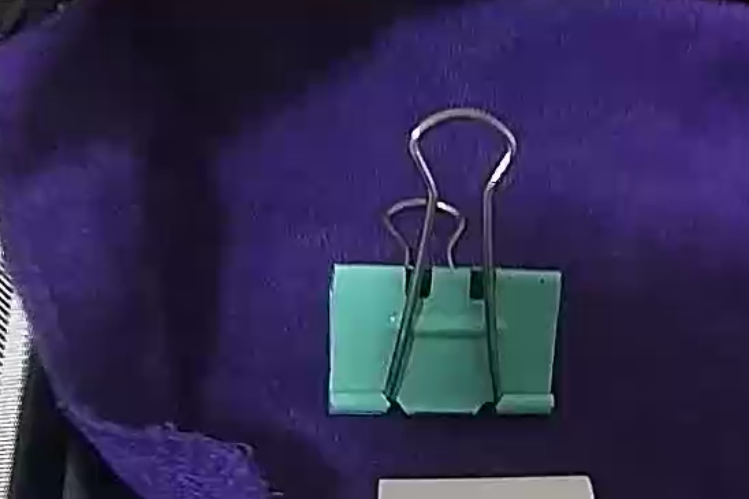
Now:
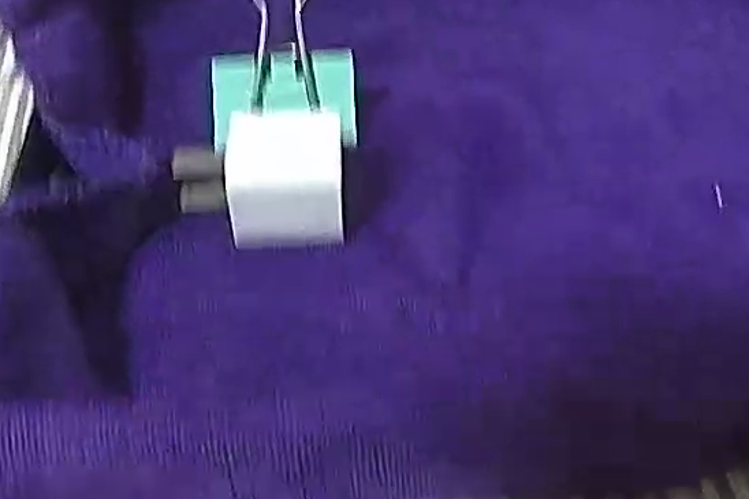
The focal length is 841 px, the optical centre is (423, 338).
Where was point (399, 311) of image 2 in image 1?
out of view
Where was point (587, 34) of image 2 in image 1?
out of view
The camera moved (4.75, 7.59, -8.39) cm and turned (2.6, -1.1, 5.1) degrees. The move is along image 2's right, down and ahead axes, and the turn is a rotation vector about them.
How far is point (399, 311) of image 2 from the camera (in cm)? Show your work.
Match in image 1: out of view, so can't triangulate
Depth ≈ 20.4 cm
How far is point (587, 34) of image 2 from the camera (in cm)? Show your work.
Match in image 1: out of view, so can't triangulate
Depth ≈ 28.2 cm
